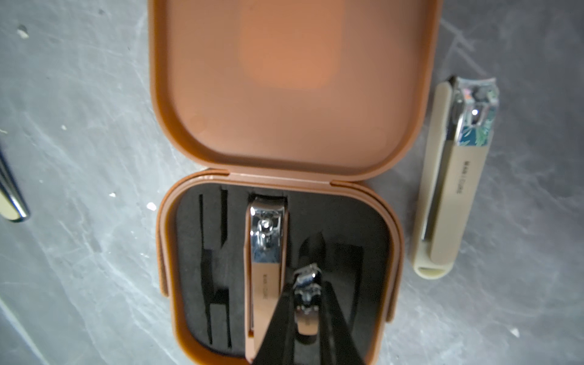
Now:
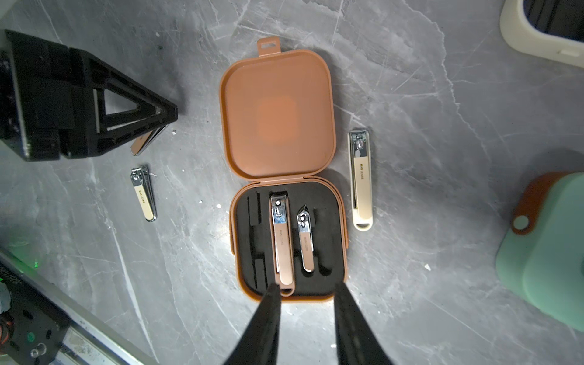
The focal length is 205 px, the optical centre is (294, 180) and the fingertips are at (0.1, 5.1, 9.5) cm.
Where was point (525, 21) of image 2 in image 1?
out of view
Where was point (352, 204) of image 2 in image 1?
[422, 233]
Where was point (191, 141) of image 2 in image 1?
[70, 61]
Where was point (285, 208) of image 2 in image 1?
[280, 233]
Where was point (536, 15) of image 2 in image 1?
out of view
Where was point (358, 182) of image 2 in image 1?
[448, 197]
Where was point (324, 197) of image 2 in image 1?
[365, 225]
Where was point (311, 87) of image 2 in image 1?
out of view
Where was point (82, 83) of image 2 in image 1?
out of view
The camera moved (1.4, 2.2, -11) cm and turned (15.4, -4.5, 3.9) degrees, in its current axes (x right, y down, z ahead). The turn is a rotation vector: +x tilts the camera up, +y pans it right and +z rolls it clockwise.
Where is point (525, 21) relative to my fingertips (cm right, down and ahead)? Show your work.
Match in image 1: out of view, so can't triangulate
Depth ≈ 16.0 cm
Right of the camera ≈ 18.1 cm
Down from the camera ≈ -11.6 cm
From the fingertips = (right, down, depth) − fingertips = (18.1, -11.6, 16.0) − (0.1, 5.1, 9.5) = (18.0, -16.7, 6.5) cm
Between the fingers? no
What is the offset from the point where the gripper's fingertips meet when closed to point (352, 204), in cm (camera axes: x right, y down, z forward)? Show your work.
Match in image 1: (422, 233)
Lens distortion: small
With the camera's turn undone = (422, 233) rotated by (-15.4, 4.5, -3.9) degrees = (468, 292)
Parallax in x = 468 − 352 = 116 px
Pixels from centre = 468 − 294 = 174 px
Depth = (focal length × move right − pixels from centre × move ahead) ÷ parallax = (205 × 1.4 − 174 × (-11)) ÷ 116 = (287 − (-1914)) ÷ 116 = 2201 ÷ 116 = 19.0 cm
Right of the camera = (x − centre x) × depth ÷ focal length = (352 − 294) × 19.0 ÷ 205 = 5.4 cm
Down from the camera = (y − centre y) × depth ÷ focal length = (204 − 180) × 19.0 ÷ 205 = 2.2 cm
From the fingertips = (right, down, depth) − fingertips = (5.4, 2.2, 19.0) − (0.1, 5.1, 9.5) = (5.3, -2.9, 9.5) cm
Between the fingers? no
